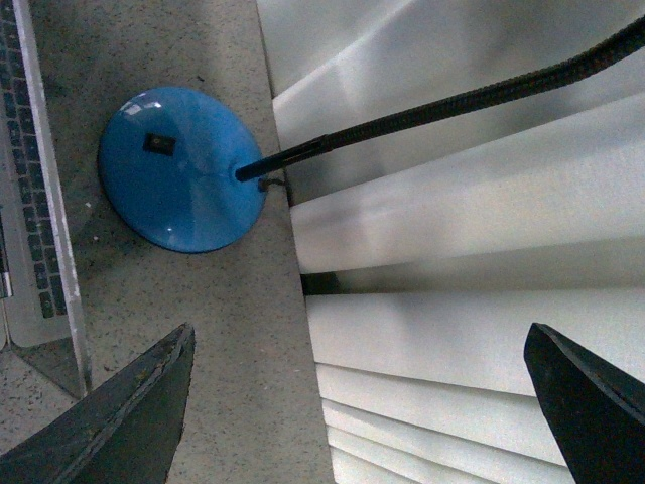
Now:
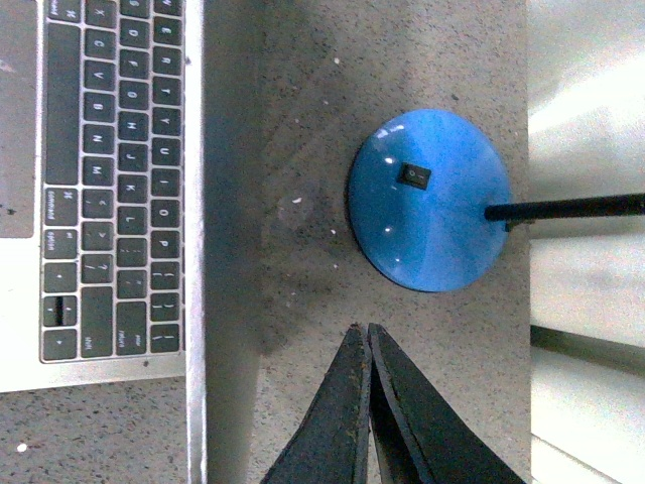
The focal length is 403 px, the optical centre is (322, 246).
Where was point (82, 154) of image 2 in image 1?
out of view
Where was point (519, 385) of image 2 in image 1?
[298, 323]
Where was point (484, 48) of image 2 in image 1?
[222, 37]
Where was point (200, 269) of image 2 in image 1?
moved
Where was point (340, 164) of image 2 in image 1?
[86, 139]
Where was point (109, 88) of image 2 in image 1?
out of view
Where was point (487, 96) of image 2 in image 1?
[231, 78]
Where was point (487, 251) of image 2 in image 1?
[246, 210]
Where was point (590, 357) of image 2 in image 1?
[345, 287]
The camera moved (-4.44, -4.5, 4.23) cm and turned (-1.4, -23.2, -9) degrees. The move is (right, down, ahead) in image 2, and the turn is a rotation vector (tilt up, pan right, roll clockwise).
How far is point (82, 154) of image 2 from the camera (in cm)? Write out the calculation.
In image 1: out of view, so can't triangulate
Estimated depth ≈ 23.6 cm
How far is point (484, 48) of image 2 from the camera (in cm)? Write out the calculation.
In image 1: (222, 37)
Lens distortion: small
With the camera's turn undone = (222, 37) rotated by (1.4, 23.2, 9) degrees = (422, 24)
Shift in x = 422 - 484 = -62 px
Pixels from centre = 422 - 322 = 100 px
Depth = (focal length × move right - pixels from centre × move ahead) / shift = (403 × (-4.44) - 100 × 4.23) / (-62) = (-1789.32 - 423) / (-62) = -2212.32 / (-62) = 35.7 cm
